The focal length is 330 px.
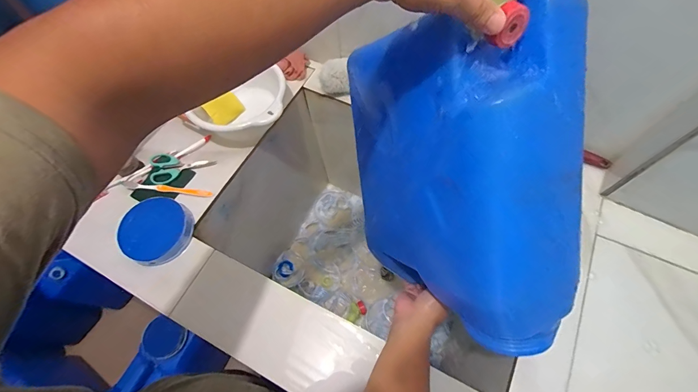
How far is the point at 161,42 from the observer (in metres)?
0.199

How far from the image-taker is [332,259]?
3.225 ft

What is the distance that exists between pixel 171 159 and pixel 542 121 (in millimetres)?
642

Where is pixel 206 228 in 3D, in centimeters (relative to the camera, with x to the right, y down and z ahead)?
(-28.3, 6.3, 64.8)

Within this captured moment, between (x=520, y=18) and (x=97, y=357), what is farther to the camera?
(x=97, y=357)

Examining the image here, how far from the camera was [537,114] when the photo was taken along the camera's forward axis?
1.071ft

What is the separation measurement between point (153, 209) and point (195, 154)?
5.99 inches

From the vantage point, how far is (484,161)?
0.346 metres

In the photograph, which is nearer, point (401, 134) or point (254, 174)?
point (401, 134)

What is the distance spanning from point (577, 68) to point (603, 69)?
0.800 ft

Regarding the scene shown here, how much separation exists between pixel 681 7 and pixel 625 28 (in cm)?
5.6

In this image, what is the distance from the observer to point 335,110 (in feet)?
2.826

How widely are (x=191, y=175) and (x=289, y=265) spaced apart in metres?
0.420

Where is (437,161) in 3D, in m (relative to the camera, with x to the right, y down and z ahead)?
(0.103, -0.040, 0.378)

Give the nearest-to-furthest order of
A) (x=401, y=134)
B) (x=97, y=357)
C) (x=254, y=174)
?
1. (x=401, y=134)
2. (x=254, y=174)
3. (x=97, y=357)

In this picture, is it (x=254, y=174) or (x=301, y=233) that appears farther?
(x=301, y=233)

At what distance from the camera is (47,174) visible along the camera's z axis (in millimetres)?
178

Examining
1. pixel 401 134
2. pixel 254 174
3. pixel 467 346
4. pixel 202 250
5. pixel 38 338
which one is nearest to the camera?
pixel 401 134

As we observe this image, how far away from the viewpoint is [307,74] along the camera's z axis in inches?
31.12

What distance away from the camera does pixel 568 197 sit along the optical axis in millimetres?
371

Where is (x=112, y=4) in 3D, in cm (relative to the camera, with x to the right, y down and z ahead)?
(-13.4, -10.8, 18.5)

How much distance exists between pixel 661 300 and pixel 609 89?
0.362 metres

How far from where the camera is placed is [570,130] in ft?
1.151
